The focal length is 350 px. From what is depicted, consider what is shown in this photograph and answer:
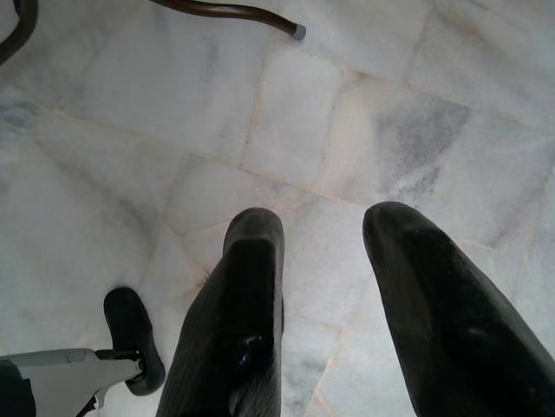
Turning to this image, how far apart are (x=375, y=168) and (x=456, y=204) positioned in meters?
0.168

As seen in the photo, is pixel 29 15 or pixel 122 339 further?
pixel 122 339

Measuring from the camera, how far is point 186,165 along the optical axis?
2.170 ft

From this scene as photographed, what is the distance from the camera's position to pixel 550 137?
674 millimetres

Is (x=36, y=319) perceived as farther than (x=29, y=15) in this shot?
Yes

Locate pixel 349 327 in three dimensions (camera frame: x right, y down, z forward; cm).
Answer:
(13.2, 22.6, 64.1)

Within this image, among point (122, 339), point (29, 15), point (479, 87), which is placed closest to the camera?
point (29, 15)

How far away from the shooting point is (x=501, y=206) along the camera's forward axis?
665mm

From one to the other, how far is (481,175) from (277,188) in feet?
1.290

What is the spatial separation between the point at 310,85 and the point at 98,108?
40.9 centimetres

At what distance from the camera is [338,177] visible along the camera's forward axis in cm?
66.2

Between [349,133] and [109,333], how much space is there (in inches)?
22.88

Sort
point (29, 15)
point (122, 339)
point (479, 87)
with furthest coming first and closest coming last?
point (479, 87) > point (122, 339) > point (29, 15)

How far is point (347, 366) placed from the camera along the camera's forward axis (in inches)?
25.04

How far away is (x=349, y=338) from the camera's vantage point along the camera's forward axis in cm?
63.9

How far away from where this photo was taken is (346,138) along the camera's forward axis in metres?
0.668

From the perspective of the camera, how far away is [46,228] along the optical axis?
653 mm

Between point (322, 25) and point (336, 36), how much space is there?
3.7cm

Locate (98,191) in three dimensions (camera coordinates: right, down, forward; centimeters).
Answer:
(-33.8, -2.5, 65.7)

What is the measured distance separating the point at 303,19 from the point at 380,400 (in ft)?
2.403

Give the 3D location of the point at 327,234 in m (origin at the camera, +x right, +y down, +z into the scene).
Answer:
(0.093, 0.056, 0.654)

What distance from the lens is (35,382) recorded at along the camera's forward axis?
36.5 centimetres
